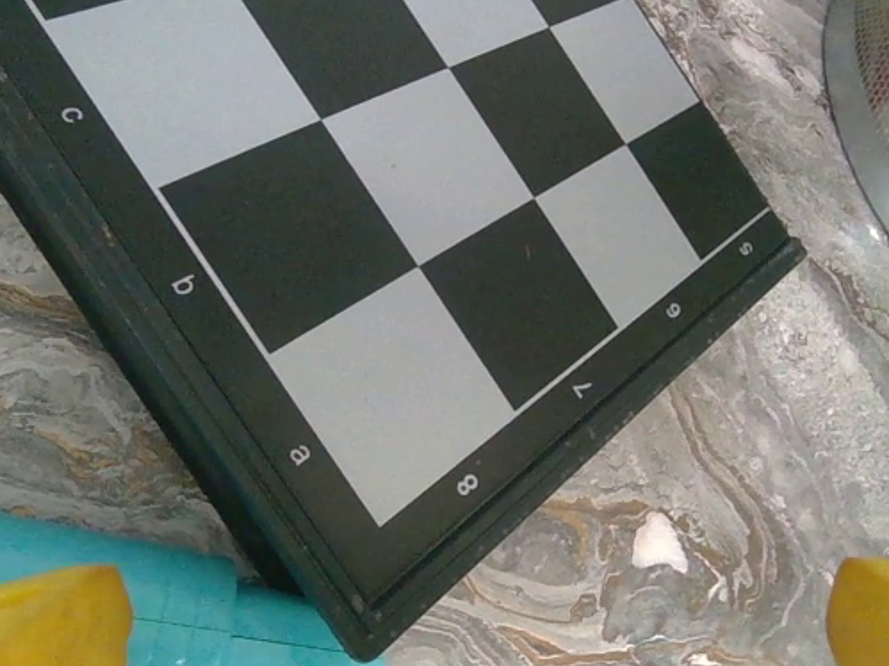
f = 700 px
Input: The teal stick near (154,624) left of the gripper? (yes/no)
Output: Yes.
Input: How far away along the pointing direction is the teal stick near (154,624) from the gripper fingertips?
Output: 2.2 cm.
